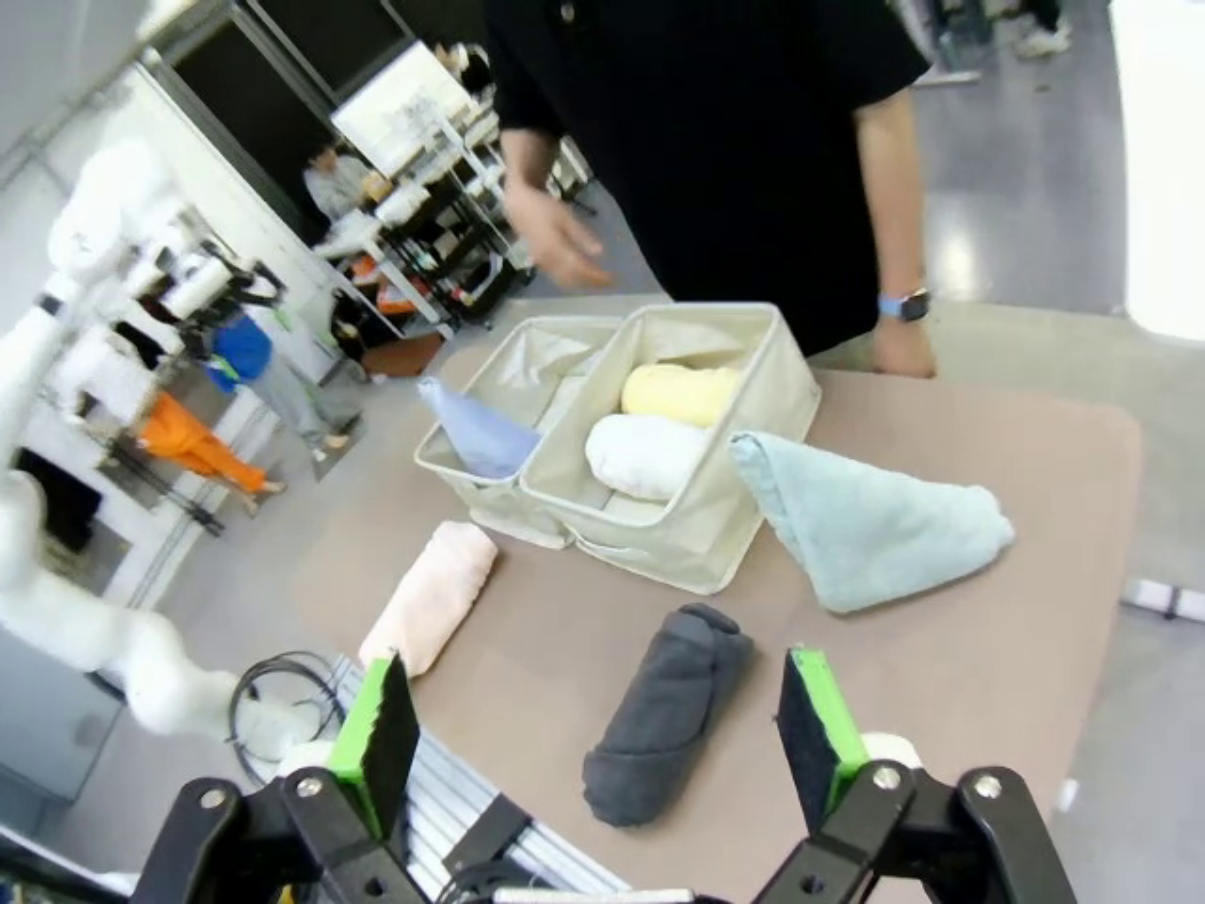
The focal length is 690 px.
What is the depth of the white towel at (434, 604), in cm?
88.4
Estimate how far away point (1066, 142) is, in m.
1.989
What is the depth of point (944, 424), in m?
0.650
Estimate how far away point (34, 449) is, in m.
3.057
